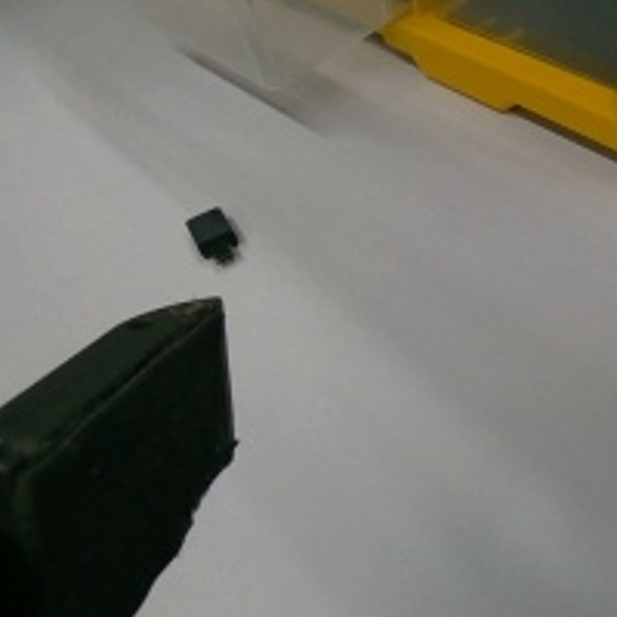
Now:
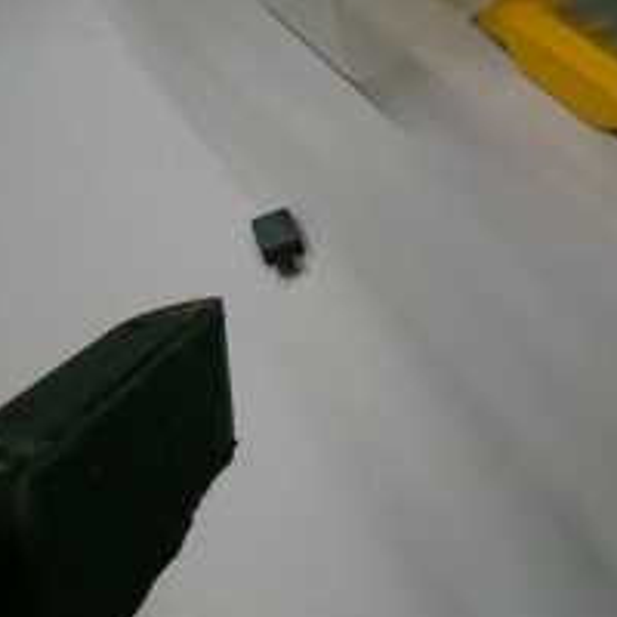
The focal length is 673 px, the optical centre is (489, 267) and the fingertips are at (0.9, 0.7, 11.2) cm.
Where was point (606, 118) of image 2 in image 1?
[506, 99]
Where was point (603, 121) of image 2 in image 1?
[504, 103]
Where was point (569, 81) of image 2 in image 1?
[469, 75]
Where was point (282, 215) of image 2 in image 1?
[215, 214]
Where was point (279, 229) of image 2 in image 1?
[213, 225]
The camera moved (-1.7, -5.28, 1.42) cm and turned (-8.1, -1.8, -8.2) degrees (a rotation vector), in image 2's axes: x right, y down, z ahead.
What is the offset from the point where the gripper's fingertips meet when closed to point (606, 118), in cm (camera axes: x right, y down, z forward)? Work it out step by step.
In image 1: (506, 99)
Lens distortion: small
With the camera's turn undone = (506, 99) rotated by (8.1, 1.8, 8.2) degrees = (560, -1)
Disparity in y = -1 - 118 = -119 px
Pixels from centre = -1 - 267 = -268 px
Depth = (focal length × move down - pixels from centre × move ahead) / disparity = (673 × (-5.28) - (-268) × 1.42) / (-119) = (-3553.44 - (-380.56)) / (-119) = -3172.88 / (-119) = 26.7 cm
Right of the camera = (x - centre x) × depth / focal length = (606 - 489) × 26.7 / 673 = 4.6 cm
Down from the camera = (y - centre y) × depth / focal length = (118 - 267) × 26.7 / 673 = -5.9 cm
From the fingertips = (right, down, depth) - fingertips = (4.6, -5.9, 26.7) - (0.9, 0.7, 11.2) = (3.7, -6.6, 15.5) cm
Would the fingertips close on that exact spot? no
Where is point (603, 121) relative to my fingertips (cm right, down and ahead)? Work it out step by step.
In image 1: (504, 103)
Lens distortion: small
With the camera's turn undone = (504, 103) rotated by (8.1, 1.8, 8.2) degrees = (558, 3)
Disparity in y = 3 - 121 = -118 px
Pixels from centre = 3 - 267 = -264 px
Depth = (focal length × move down - pixels from centre × move ahead) / disparity = (673 × (-5.28) - (-264) × 1.42) / (-118) = (-3553.44 - (-374.88)) / (-118) = -3178.56 / (-118) = 26.9 cm
Right of the camera = (x - centre x) × depth / focal length = (603 - 489) × 26.9 / 673 = 4.6 cm
Down from the camera = (y - centre y) × depth / focal length = (121 - 267) × 26.9 / 673 = -5.8 cm
From the fingertips = (right, down, depth) - fingertips = (4.6, -5.8, 26.9) - (0.9, 0.7, 11.2) = (3.7, -6.5, 15.7) cm
Would the fingertips close on that exact spot? no
